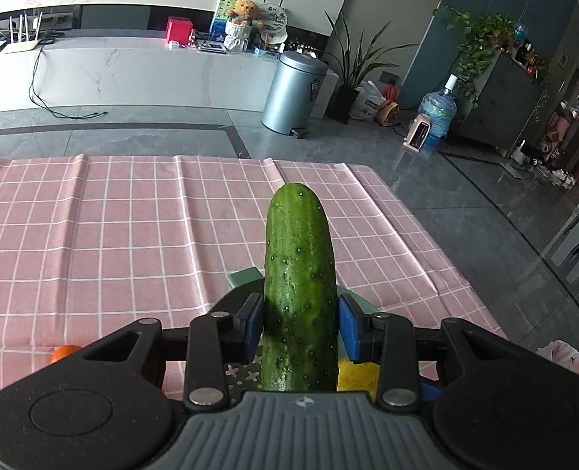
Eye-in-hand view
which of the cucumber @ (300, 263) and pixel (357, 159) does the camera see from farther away pixel (357, 159)
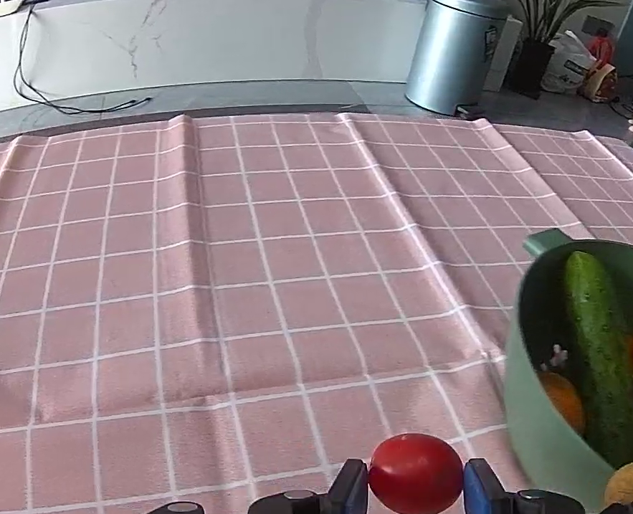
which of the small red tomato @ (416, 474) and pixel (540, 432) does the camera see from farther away pixel (540, 432)
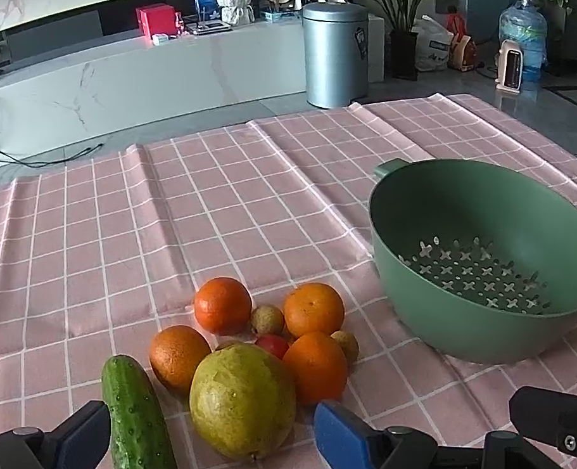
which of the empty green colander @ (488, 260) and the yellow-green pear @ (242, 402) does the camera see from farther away the empty green colander
